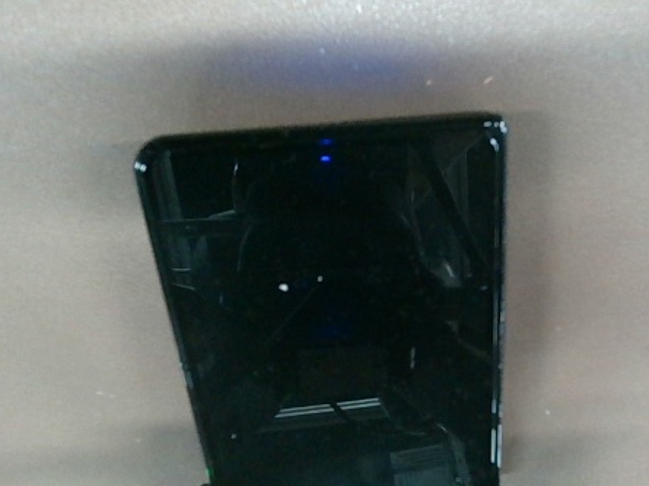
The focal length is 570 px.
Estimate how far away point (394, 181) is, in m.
0.106
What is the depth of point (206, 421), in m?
0.123
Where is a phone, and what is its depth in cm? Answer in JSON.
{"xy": [331, 257], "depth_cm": 11.1}
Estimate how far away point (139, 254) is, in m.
0.128
